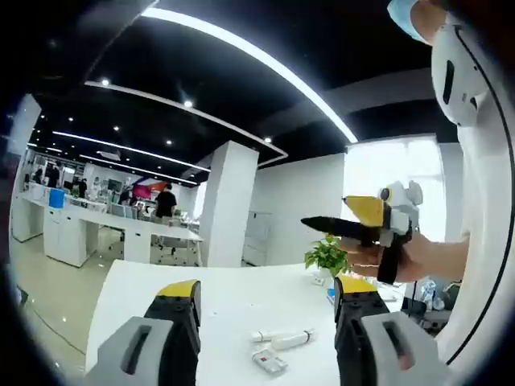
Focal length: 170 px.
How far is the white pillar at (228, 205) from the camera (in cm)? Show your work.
Real span ≈ 85.7 cm
Opposite edges: (204, 201), (249, 209)
Apparent span = √((249 - 204)² + (209 - 201)²) = 46 px
Depth = focal length × real span / apparent span = 170 × 85.7 / 46 = 316.7 cm
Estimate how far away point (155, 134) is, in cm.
313.3
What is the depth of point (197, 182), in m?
5.83
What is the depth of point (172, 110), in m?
2.37
